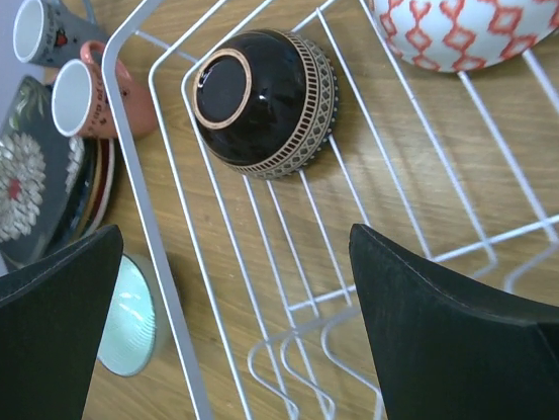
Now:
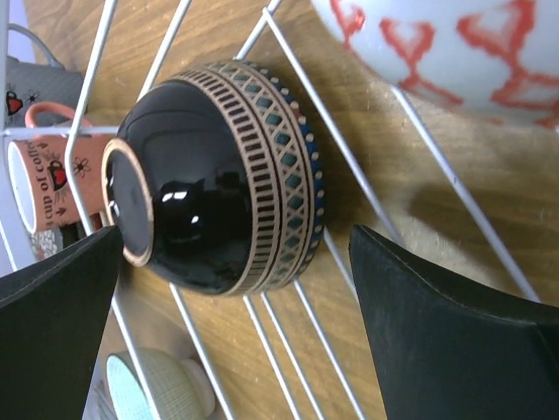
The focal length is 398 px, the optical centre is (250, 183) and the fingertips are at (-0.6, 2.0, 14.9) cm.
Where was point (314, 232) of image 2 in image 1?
[322, 141]
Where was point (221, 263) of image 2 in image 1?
[256, 144]
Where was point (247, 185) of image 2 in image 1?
[304, 99]
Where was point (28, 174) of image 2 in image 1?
[91, 84]
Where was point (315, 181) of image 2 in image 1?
[333, 112]
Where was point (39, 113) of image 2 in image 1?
[92, 50]
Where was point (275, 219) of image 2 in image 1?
[310, 122]
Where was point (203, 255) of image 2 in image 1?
[251, 135]
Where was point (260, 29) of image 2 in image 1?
[310, 19]
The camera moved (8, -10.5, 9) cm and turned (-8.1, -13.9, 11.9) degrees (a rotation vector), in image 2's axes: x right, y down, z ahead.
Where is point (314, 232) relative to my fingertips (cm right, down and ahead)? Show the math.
In image 1: (322, 141)
Lens distortion: small
With the camera's turn undone = (322, 141) rotated by (8.1, 13.9, -11.9) degrees = (414, 51)
Shift in y = 51 - 232 = -181 px
Pixels from centre = 51 - 183 = -132 px
Depth = (focal length × move down - pixels from centre × move ahead) / shift = (398 × (-10.5) - (-132) × 9) / (-181) = (-4179 - (-1188)) / (-181) = -2991 / (-181) = 16.5 cm
Right of the camera = (x - centre x) × depth / focal length = (314 - 250) × 16.5 / 398 = 2.7 cm
Down from the camera = (y - centre y) × depth / focal length = (232 - 183) × 16.5 / 398 = 2.0 cm
Offset = (right, down, depth) - fingertips = (2.7, 2.0, 16.5) - (-0.6, 2.0, 14.9) = (3.3, 0.0, 1.6) cm
If I closed now, would that point be between the fingertips? maybe
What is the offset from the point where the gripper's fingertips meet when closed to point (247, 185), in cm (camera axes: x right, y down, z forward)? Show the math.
In image 1: (304, 99)
Lens distortion: small
With the camera's turn undone = (304, 99) rotated by (8.1, 13.9, -11.9) degrees = (385, 10)
Shift in y = 10 - 185 = -175 px
Pixels from centre = 10 - 183 = -173 px
Depth = (focal length × move down - pixels from centre × move ahead) / shift = (398 × (-10.5) - (-173) × 9) / (-175) = (-4179 - (-1557)) / (-175) = -2622 / (-175) = 15.0 cm
Right of the camera = (x - centre x) × depth / focal length = (247 - 250) × 15.0 / 398 = -0.1 cm
Down from the camera = (y - centre y) × depth / focal length = (185 - 183) × 15.0 / 398 = 0.1 cm
Offset = (right, down, depth) - fingertips = (-0.1, 0.1, 15.0) - (-0.6, 2.0, 14.9) = (0.5, -1.9, 0.1) cm
If I closed now, would that point be between the fingertips? maybe
